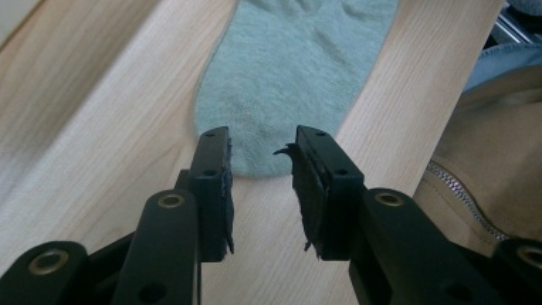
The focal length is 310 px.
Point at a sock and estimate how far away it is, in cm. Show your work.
Pixel: (294, 54)
Edges: (225, 34), (353, 98)
Span in the image = √((353 − 225)² + (98 − 34)²) = 143 px
Physical span ≈ 8.1 cm
Depth = focal length × physical span / span in the image = 310 × 8.1 / 143 = 17.6 cm
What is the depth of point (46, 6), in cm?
14.7
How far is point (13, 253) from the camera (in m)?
0.134
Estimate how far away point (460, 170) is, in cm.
20.6
